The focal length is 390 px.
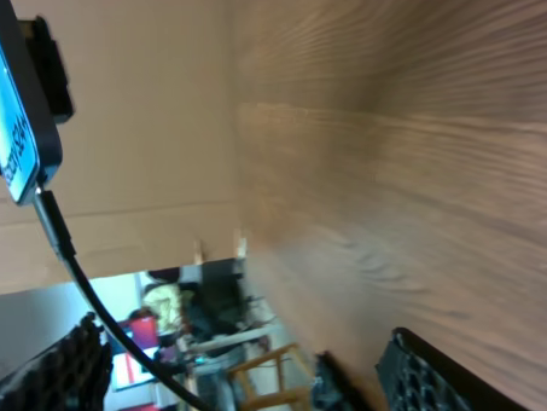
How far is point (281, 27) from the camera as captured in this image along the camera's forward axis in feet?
1.992

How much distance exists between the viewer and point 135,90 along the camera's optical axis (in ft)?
2.628

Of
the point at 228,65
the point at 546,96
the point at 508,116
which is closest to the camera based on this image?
the point at 546,96

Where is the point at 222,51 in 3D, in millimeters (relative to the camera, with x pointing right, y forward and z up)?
(-112, 846, 336)

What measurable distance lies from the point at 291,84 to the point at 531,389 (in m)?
0.472

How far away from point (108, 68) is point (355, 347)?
689mm

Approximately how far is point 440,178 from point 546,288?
0.383 ft

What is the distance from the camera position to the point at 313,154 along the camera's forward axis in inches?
22.21

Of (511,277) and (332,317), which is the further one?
(332,317)

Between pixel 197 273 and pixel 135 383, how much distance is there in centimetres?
109.3

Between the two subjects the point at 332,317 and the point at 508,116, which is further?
the point at 332,317

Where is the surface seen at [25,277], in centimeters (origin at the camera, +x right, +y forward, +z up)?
(-52.3, 79.8, -15.2)

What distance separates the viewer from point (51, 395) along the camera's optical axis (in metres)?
0.065

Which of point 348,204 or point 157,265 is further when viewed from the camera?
point 157,265

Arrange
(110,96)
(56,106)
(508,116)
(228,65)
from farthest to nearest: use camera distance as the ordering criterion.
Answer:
1. (228,65)
2. (110,96)
3. (508,116)
4. (56,106)

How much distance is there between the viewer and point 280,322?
0.787 meters

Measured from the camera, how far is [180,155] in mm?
863

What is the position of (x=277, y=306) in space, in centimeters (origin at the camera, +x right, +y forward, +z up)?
(0.6, 79.8, -20.4)

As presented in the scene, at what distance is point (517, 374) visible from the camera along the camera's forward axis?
0.306m

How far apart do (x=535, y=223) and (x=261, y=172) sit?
546 millimetres

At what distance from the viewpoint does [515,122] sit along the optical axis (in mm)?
279

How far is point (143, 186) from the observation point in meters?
0.850

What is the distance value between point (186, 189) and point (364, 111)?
540 millimetres
